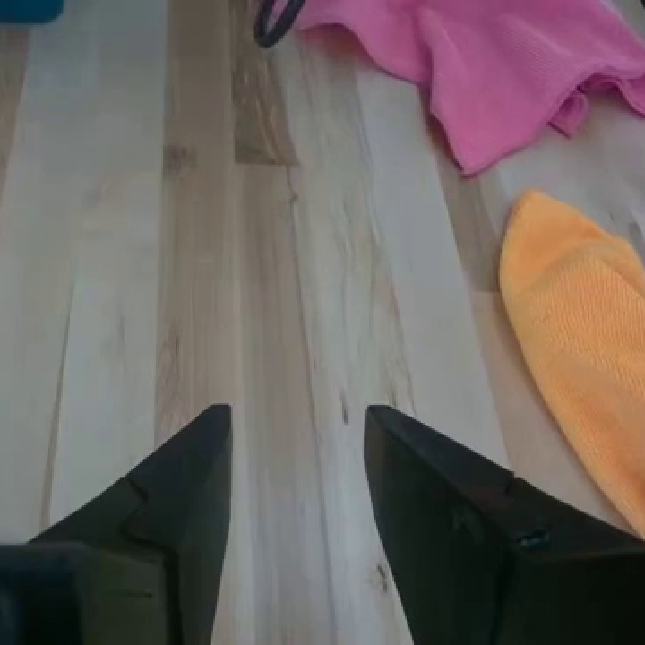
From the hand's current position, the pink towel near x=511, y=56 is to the right.
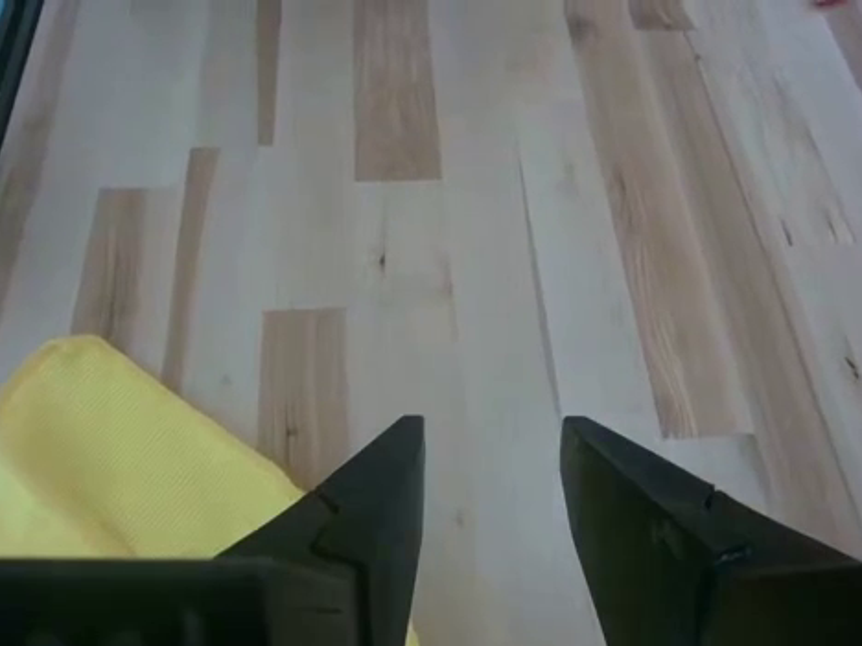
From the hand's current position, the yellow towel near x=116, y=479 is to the left.
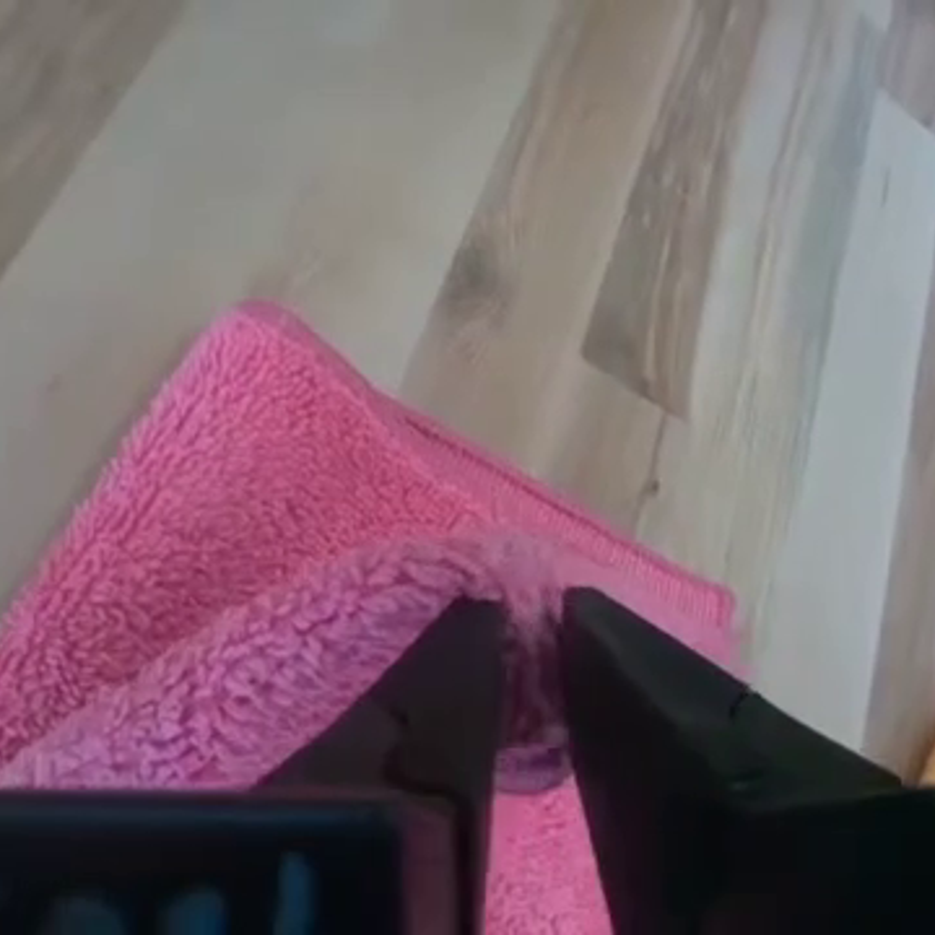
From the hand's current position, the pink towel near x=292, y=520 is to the left.
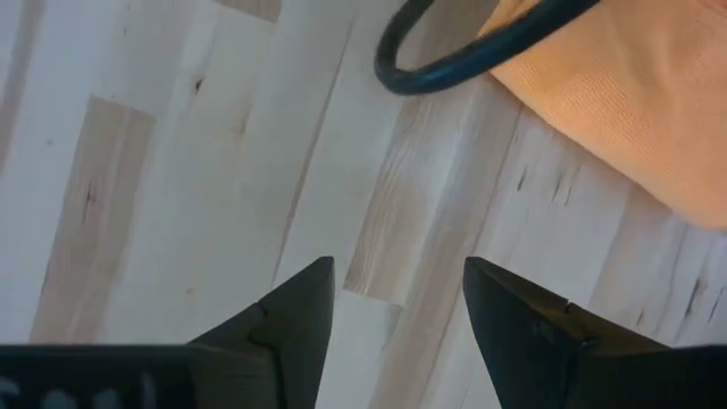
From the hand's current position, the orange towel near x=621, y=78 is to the right.
